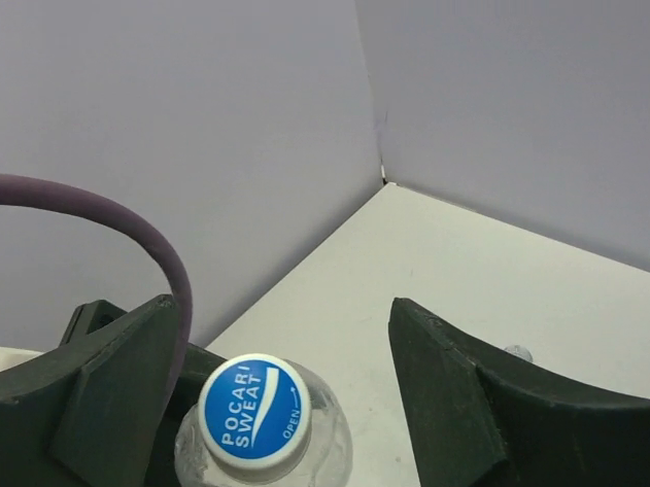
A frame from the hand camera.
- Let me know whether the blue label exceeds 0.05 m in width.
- no
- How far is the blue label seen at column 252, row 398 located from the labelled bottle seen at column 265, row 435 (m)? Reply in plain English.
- The actual distance between the blue label seen at column 252, row 398 and the labelled bottle seen at column 265, row 435 is close to 0.009 m.
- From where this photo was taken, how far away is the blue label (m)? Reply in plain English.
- Seen from the camera, the blue label lies at a depth of 0.113 m.
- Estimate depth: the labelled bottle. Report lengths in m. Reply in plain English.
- The labelled bottle has a depth from the camera of 0.109 m.
